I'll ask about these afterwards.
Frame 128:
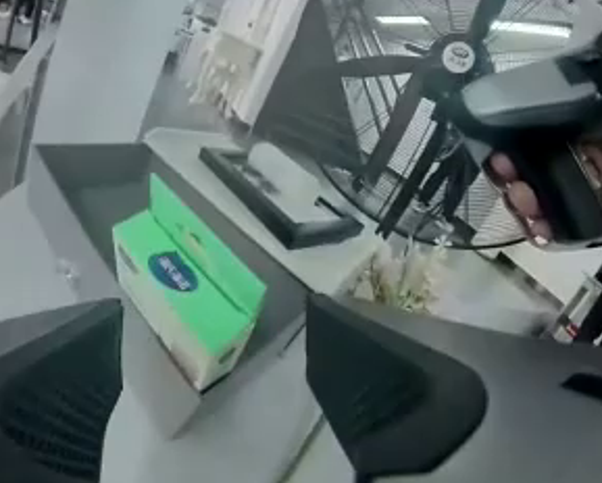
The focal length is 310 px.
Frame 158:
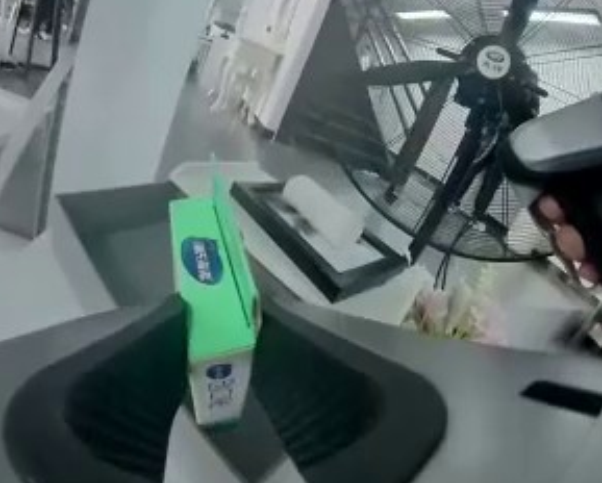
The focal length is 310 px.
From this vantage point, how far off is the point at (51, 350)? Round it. 7 centimeters
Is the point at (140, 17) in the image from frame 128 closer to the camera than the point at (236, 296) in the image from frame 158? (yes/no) no
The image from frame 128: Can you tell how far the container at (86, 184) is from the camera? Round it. 26 centimeters
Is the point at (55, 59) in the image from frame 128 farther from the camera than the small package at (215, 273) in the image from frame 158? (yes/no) yes
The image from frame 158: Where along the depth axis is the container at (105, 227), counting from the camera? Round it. 26 centimeters
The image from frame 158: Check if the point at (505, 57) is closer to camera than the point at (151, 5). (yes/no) no
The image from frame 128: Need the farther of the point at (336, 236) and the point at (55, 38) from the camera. the point at (55, 38)
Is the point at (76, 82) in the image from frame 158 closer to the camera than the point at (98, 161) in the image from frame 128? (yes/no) no
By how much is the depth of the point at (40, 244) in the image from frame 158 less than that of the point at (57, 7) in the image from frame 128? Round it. 16 centimeters
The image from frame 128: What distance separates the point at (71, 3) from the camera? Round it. 36 centimeters
